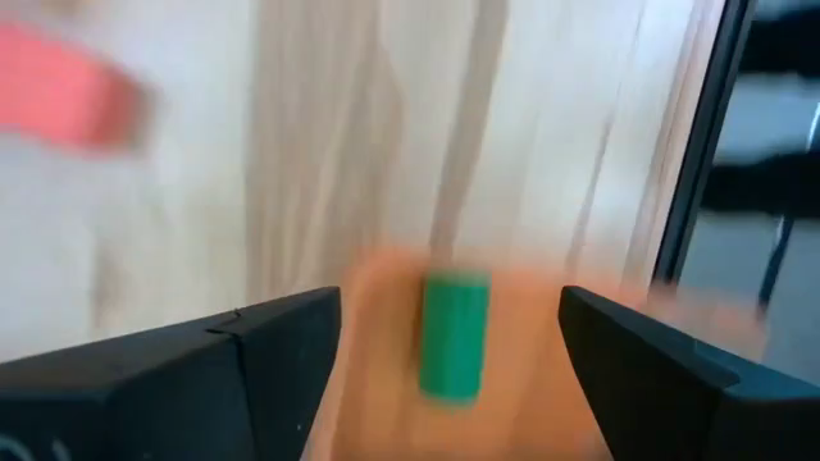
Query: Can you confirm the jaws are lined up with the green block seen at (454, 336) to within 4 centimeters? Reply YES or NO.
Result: NO
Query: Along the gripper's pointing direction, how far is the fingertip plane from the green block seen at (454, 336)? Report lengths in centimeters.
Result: roughly 7.2 centimeters
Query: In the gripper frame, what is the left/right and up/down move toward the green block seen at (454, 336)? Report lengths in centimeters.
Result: right 0.9 centimeters and down 5.7 centimeters
